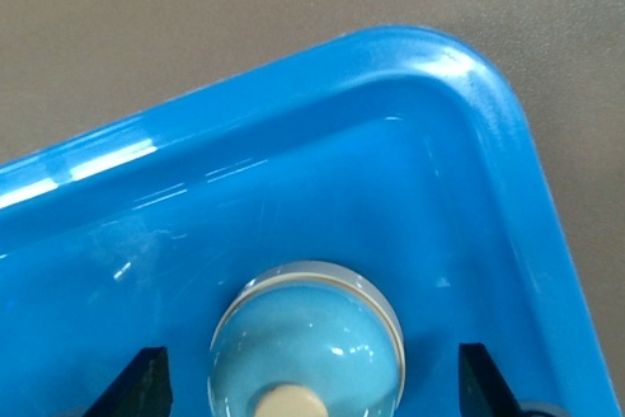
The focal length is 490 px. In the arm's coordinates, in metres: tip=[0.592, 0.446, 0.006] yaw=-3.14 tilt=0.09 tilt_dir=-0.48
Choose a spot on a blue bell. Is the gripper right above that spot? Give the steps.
Blue bell: at (309, 362)
Going straight down, the gripper lands at: (313, 354)
Gap right in the picture: about 0.003 m
Gap up in the picture: about 0.010 m
Picture right, in the arm's axes = (cos(yaw), sin(yaw)) = (cos(-3.14), sin(-3.14)) = (-1.000, -0.002)
Picture up, in the arm's axes = (-sin(yaw), cos(yaw)) = (0.002, -1.000)
Move = gap right * picture right + gap up * picture up = 0.003 * (-1.000, -0.002) + 0.010 * (0.002, -1.000) = (-0.003, -0.010) m
Target = tip + move = (0.592, 0.446) + (-0.003, -0.010) = (0.589, 0.436) m
Length of the move = sqrt((-0.003)^2 + (-0.010)^2) = 0.010 m
Lined up (within 0.02 m)? 0.010 < 0.02, so yes
